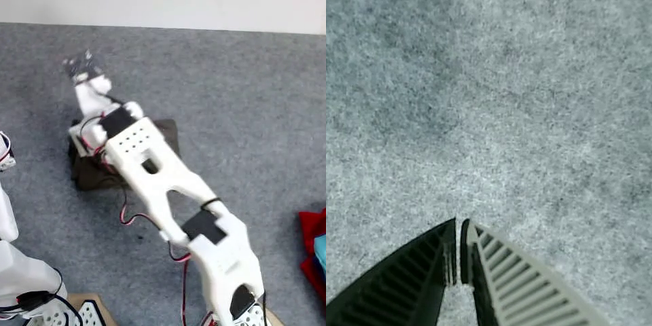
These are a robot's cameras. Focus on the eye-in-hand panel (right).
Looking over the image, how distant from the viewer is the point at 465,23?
140 mm

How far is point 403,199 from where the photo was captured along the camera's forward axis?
0.150 m

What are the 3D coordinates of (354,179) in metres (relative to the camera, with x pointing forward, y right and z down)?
(0.147, -0.048, 0.006)

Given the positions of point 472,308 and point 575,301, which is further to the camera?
point 472,308

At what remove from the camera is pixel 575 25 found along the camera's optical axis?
0.468 feet

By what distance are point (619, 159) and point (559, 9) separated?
0.056 metres

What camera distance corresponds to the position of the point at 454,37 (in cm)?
14.0

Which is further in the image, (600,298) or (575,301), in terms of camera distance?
(600,298)

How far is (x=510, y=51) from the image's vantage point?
0.468 feet

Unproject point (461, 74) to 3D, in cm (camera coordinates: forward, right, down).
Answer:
(14.3, -1.0, -3.0)

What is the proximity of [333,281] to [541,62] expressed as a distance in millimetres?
110

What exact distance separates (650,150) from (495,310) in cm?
9.2

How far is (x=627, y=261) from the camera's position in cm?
16.0

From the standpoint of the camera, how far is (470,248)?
0.378ft

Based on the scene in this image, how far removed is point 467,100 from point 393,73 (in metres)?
0.027

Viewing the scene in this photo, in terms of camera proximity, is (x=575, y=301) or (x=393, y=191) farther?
(x=393, y=191)

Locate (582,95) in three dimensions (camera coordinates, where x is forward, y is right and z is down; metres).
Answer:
(0.147, 0.032, -0.023)

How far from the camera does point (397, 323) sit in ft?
0.280

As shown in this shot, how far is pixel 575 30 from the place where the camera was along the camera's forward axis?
14.3 centimetres

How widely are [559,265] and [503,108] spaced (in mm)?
63
